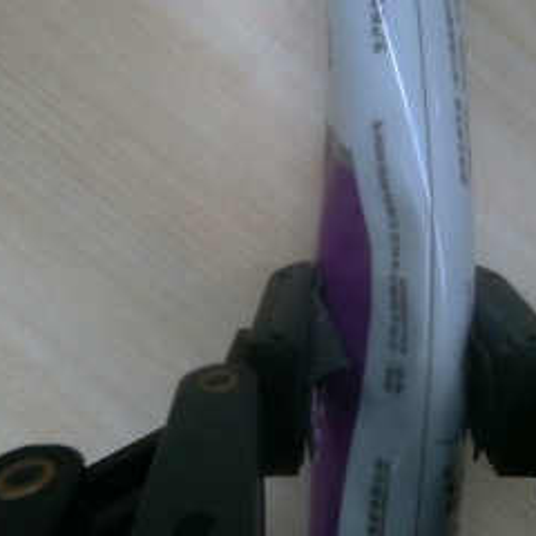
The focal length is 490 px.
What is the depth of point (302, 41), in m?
0.115
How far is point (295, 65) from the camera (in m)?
0.115
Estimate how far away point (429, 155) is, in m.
0.076
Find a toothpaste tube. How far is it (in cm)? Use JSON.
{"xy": [394, 240], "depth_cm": 7.8}
